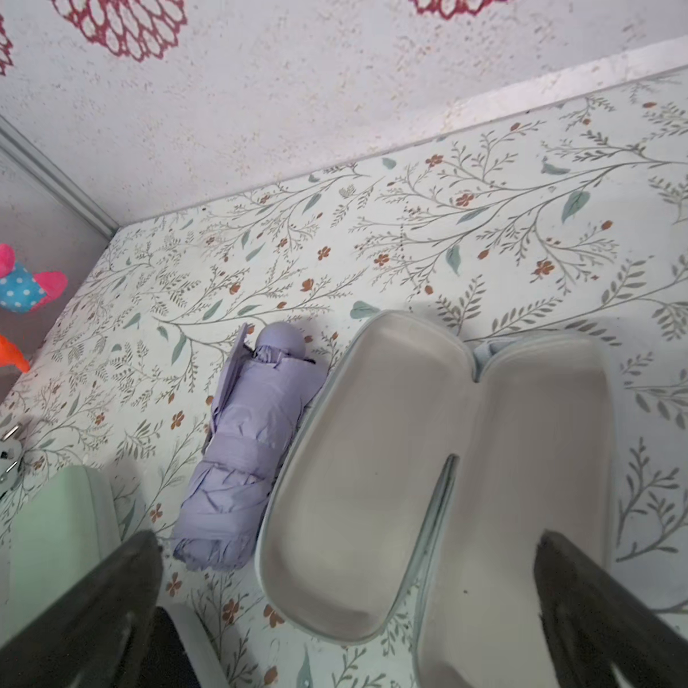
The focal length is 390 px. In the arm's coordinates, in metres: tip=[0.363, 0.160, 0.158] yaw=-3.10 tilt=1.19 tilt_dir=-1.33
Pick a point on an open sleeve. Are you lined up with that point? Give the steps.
Open sleeve: at (367, 477)
Spot straight below the gripper: (475, 615)
Offset right in the image ~ -0.049 m
Offset up in the image ~ 0.066 m
Image right, in the arm's axes = (cos(yaw), sin(yaw)) = (cos(-3.10), sin(-3.10)) = (-0.999, -0.042)
Image up, in the arm's axes = (-sin(yaw), cos(yaw)) = (0.042, -0.999)
Move = offset right * image right + offset up * image up = -0.049 * (-0.999, -0.042) + 0.066 * (0.042, -0.999) = (0.052, -0.064) m
New position = tip + move = (0.363, 0.160) + (0.052, -0.064) = (0.415, 0.096) m
Length of the move = sqrt(0.052**2 + (-0.064)**2) = 0.082 m
Lined up (within 0.02 m)? 0.082 >= 0.02, so no
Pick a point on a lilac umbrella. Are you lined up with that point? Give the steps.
Lilac umbrella: at (244, 452)
Spot straight below the gripper: (475, 615)
Offset right in the image ~ -0.130 m
Offset up in the image ~ 0.086 m
Image right, in the arm's axes = (cos(yaw), sin(yaw)) = (cos(-3.10), sin(-3.10)) = (-0.999, -0.042)
Image up, in the arm's axes = (-sin(yaw), cos(yaw)) = (0.042, -0.999)
Move = offset right * image right + offset up * image up = -0.130 * (-0.999, -0.042) + 0.086 * (0.042, -0.999) = (0.133, -0.080) m
New position = tip + move = (0.363, 0.160) + (0.133, -0.080) = (0.496, 0.080) m
Length of the move = sqrt(0.133**2 + (-0.080)**2) = 0.155 m
Lined up (within 0.02 m)? 0.155 >= 0.02, so no
